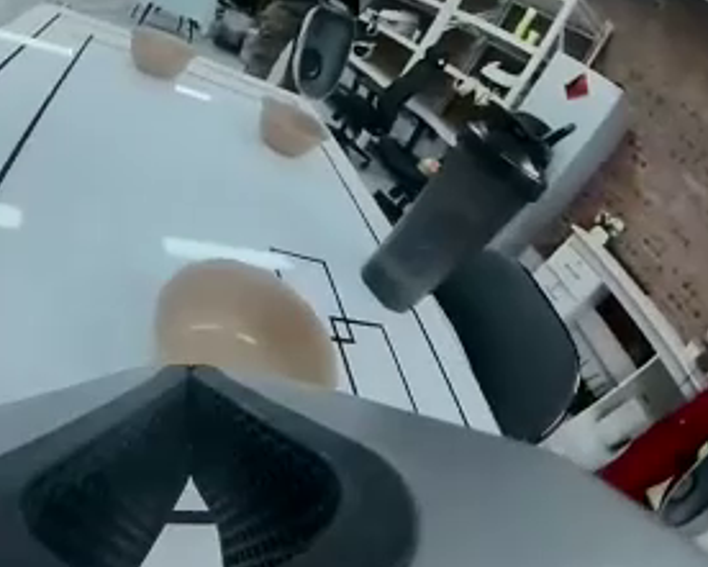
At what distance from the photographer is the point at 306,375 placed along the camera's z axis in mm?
273

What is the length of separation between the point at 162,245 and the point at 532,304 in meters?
0.701

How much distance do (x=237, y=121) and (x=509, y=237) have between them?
2532mm

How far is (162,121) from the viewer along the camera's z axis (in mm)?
393

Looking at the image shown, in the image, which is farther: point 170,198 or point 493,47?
point 493,47

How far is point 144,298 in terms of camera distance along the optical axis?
240 millimetres

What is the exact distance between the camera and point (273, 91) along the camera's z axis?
70.8 cm

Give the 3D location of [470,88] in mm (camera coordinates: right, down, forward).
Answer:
(918, -1322, 2716)

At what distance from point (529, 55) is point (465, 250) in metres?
2.985

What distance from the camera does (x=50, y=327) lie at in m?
0.183

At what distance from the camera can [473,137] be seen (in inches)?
13.52

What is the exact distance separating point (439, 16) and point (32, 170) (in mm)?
3455

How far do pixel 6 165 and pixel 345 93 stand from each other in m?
2.789

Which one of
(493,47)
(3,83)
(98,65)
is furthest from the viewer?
(493,47)

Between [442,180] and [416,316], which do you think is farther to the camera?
[416,316]

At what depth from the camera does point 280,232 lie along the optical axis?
1.287 feet

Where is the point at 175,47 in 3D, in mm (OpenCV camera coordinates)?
(-265, -375, 499)

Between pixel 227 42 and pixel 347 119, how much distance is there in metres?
1.814

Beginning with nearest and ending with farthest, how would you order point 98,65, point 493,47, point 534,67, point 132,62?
1. point 98,65
2. point 132,62
3. point 534,67
4. point 493,47

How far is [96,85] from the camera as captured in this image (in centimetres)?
35.5

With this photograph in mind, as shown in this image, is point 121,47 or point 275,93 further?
point 275,93

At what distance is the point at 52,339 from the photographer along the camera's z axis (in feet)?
0.591

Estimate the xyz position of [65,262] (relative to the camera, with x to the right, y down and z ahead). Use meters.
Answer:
(-0.185, -0.004, 0.211)
